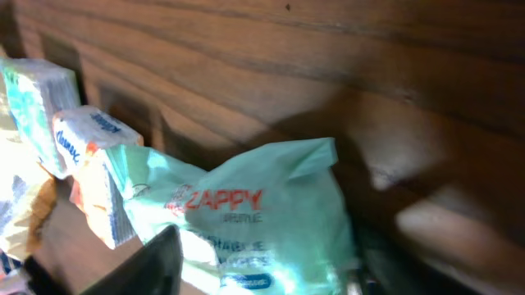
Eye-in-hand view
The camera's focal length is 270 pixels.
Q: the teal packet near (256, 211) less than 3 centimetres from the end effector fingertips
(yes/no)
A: Yes.
